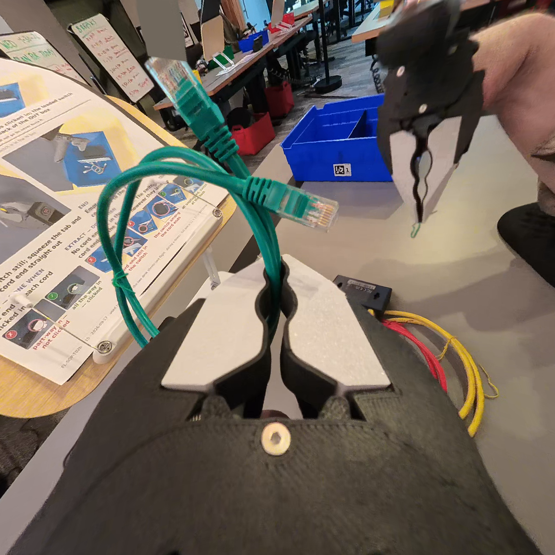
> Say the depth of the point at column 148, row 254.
265 mm
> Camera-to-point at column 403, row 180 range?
262 mm
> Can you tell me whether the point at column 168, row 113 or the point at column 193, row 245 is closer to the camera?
the point at column 193, row 245
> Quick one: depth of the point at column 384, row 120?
253 mm
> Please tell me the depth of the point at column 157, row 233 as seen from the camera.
277 mm
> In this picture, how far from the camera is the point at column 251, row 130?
2418 mm
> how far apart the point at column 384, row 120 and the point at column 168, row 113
2954 mm
